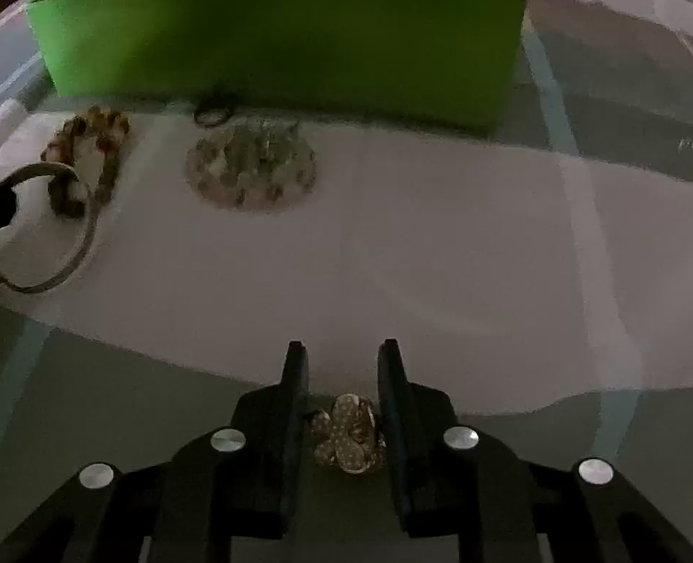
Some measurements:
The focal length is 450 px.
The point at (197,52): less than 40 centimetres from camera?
yes
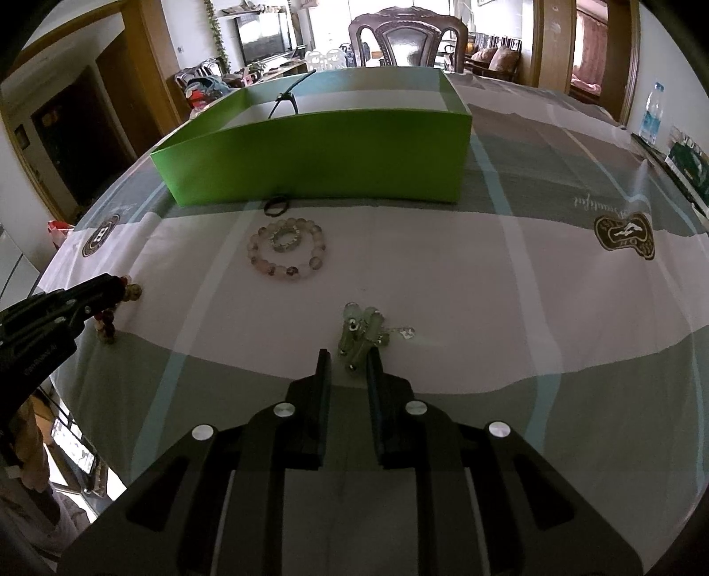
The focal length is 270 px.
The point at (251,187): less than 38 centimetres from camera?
yes
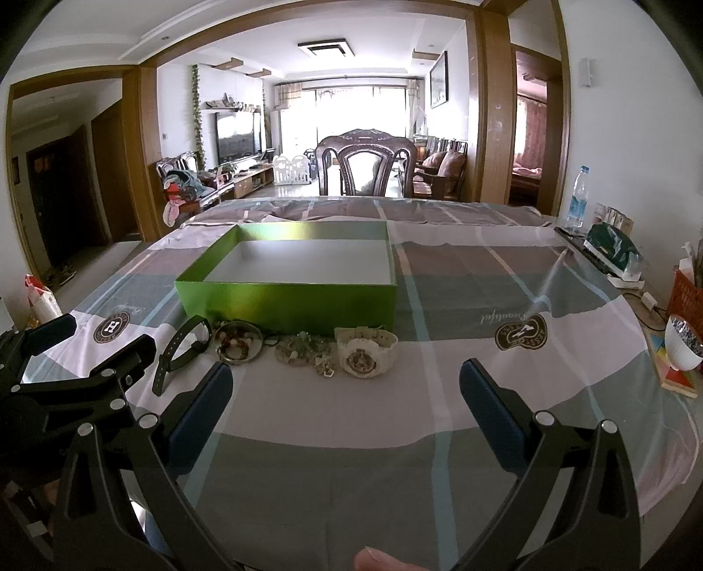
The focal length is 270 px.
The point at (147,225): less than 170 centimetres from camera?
no
